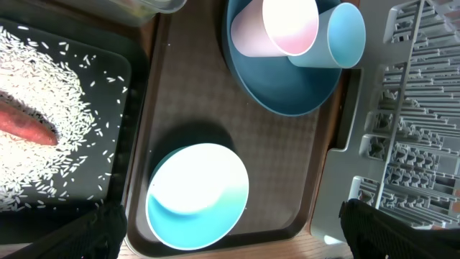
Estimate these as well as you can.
Before approaching the pinkish cup, the arm must first move 5 cm right and 6 cm up.
The orange carrot is positioned to the gripper's left.
The blue plate at pixel (290, 88) lies roughly 28 cm from the fingertips.
The fingertips would draw level with the pinkish cup after a forward move of 22 cm.
The along-axis distance from the fingertips to the orange carrot works out to 10 cm.
